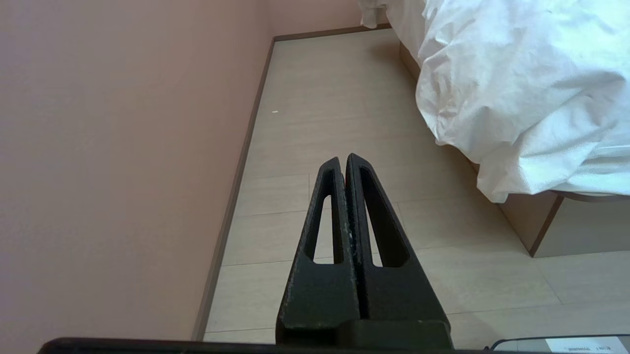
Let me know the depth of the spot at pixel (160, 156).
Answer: 68.8 cm
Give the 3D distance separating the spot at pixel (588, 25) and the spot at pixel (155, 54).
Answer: 79.8 cm
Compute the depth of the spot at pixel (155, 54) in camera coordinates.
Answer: 70.6 cm
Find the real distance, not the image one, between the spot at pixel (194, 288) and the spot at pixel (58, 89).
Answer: 53.0 cm
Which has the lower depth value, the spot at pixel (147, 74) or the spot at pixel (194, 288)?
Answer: The spot at pixel (147, 74)
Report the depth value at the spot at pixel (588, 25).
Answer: 44.9 cm
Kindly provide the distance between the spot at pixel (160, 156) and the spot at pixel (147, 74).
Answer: 17.6 cm
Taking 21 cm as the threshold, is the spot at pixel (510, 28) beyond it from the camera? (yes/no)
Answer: Yes
